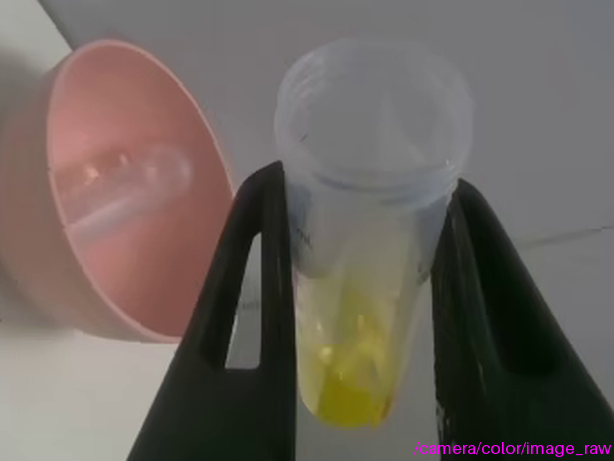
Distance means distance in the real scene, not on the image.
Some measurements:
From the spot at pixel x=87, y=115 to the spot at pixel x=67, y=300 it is 10.9 centimeters.
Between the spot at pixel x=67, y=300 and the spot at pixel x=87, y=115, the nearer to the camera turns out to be the spot at pixel x=67, y=300.
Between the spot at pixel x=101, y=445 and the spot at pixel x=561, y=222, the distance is 33.0 centimeters.
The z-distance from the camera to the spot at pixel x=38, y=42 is 32.8 centimeters.
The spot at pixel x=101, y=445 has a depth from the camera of 30.5 centimeters.
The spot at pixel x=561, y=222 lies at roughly 41.6 centimeters from the camera.
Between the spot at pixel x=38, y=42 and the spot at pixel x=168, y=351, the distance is 20.0 centimeters.
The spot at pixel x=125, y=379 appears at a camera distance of 33.1 centimeters.
